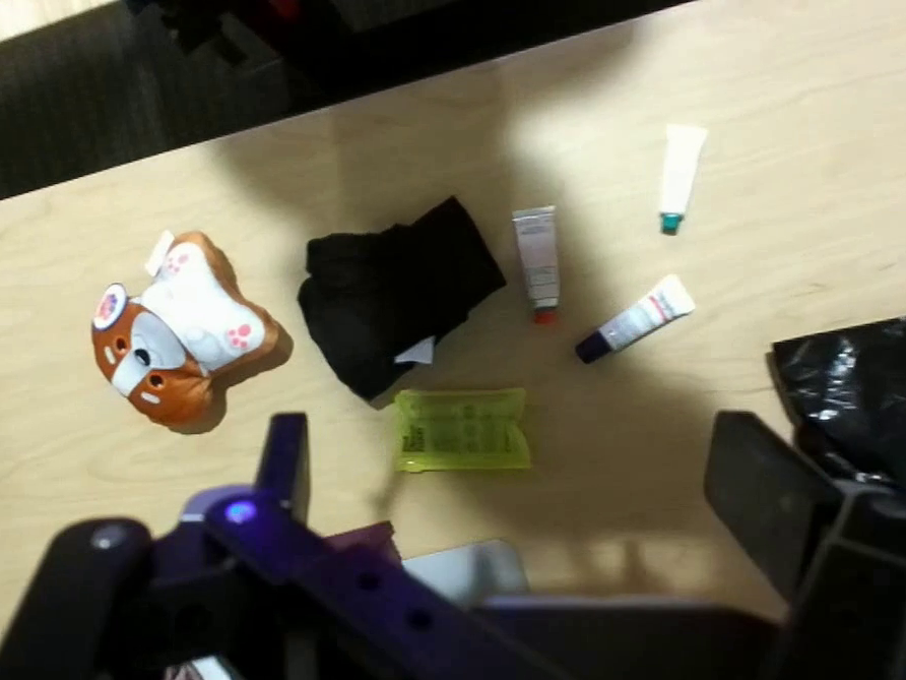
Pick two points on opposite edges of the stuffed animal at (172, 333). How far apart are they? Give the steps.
Real size ≈ 11.6 cm
Edge pixels: (116, 387), (232, 278)
Size in pixels = √((232 - 116)² + (387 - 278)²) = 159 px
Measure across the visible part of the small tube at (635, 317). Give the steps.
Real size ≈ 8.3 cm
Edge pixels: (575, 350), (685, 290)
Size in pixels = √((685 - 575)² + (350 - 290)²) = 125 px
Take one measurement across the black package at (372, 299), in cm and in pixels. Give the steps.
Real size ≈ 13.6 cm
Edge pixels: (313, 338), (477, 232)
Size in pixels = √((477 - 313)² + (338 - 232)²) = 195 px
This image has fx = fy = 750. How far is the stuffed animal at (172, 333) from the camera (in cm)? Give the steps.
Depth = focal length · real size / size in pixels = 750 · 11.6 / 159 = 54.7 cm
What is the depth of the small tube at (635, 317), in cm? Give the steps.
Depth = focal length · real size / size in pixels = 750 · 8.3 / 125 = 49.8 cm
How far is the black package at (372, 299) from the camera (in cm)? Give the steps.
Depth = focal length · real size / size in pixels = 750 · 13.6 / 195 = 52.3 cm
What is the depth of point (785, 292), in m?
0.507
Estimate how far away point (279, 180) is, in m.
0.552
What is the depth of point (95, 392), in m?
0.605
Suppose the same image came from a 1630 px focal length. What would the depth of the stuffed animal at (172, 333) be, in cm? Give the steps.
Depth = focal length · real size / size in pixels = 1630 · 11.6 / 159 = 118.9 cm
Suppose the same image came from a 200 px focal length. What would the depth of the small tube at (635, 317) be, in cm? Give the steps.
Depth = focal length · real size / size in pixels = 200 · 8.3 / 125 = 13.3 cm
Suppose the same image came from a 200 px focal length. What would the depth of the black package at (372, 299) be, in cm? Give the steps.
Depth = focal length · real size / size in pixels = 200 · 13.6 / 195 = 13.9 cm
